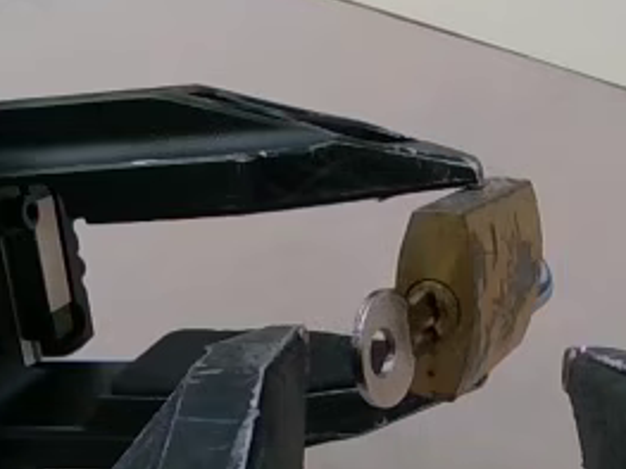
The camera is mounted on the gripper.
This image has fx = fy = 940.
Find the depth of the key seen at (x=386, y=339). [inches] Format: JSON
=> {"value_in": 5.1}
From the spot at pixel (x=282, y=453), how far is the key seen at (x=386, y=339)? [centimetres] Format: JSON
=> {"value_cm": 4.8}
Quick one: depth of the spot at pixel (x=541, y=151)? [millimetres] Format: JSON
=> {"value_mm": 316}
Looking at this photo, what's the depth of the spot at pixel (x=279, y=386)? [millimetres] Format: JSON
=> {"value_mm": 90}
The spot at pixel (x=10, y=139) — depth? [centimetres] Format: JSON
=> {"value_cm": 13.9}
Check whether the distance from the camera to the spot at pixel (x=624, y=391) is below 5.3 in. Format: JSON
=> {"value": true}
